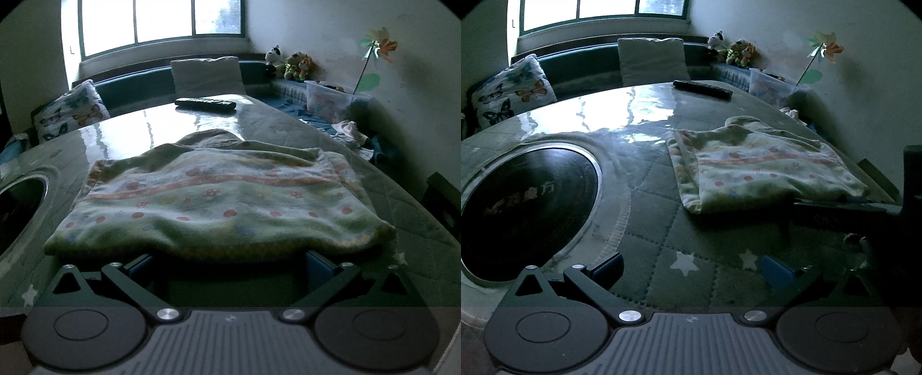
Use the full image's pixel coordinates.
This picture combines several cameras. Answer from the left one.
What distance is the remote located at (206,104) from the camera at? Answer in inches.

18.2 inches.

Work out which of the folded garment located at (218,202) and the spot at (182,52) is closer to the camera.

The folded garment located at (218,202).

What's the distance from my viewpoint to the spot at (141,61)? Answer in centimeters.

187.3 centimeters.

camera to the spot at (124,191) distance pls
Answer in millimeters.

177 millimeters.

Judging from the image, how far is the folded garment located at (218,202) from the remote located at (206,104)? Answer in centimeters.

38.0 centimeters.

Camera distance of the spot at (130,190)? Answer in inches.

7.0 inches.

